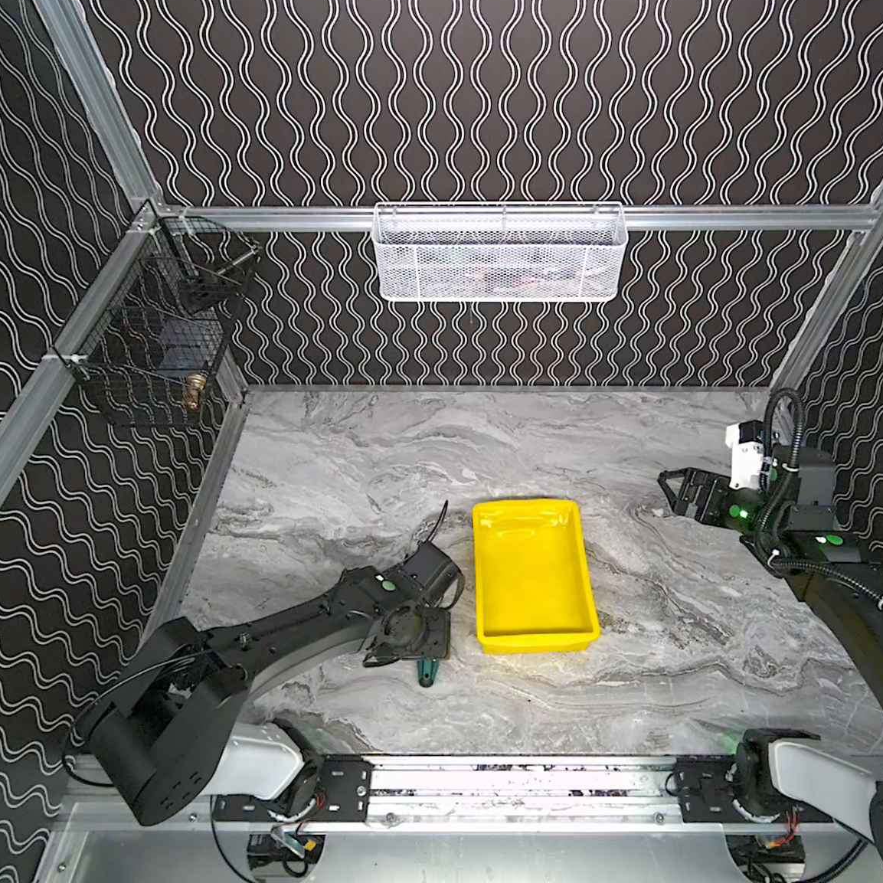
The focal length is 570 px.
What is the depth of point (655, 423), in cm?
117.9
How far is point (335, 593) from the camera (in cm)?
59.7
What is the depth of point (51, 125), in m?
0.746
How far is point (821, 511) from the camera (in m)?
0.628
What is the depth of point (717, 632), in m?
0.900
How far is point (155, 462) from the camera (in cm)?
97.5
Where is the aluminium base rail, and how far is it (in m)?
(404, 793), 0.767 m
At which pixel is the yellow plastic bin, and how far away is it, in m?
(533, 580), 0.935 m
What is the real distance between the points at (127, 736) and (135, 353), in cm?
70.1
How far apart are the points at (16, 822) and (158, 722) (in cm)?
42.8
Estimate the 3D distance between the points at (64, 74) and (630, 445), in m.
1.058
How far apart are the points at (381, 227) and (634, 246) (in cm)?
44.9
